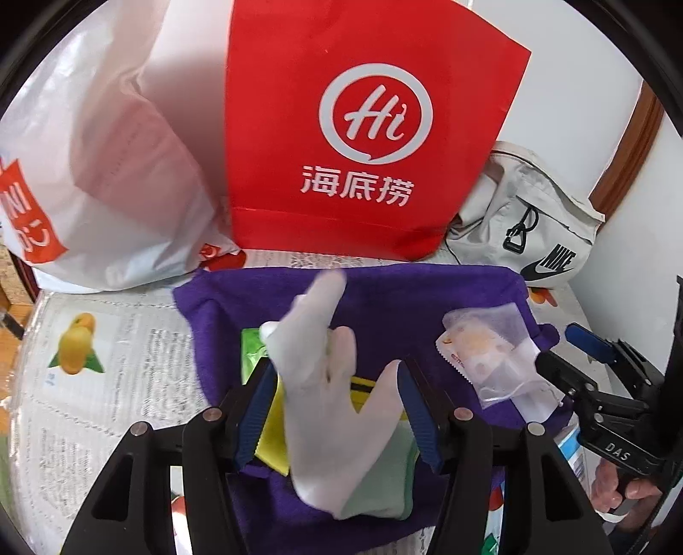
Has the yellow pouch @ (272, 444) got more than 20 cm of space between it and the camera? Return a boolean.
False
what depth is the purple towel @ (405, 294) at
About 25.3 cm
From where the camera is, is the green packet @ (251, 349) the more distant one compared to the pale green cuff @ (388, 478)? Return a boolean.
True
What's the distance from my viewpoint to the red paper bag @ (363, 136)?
About 17.0 cm
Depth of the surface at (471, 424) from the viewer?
About 6.8 cm
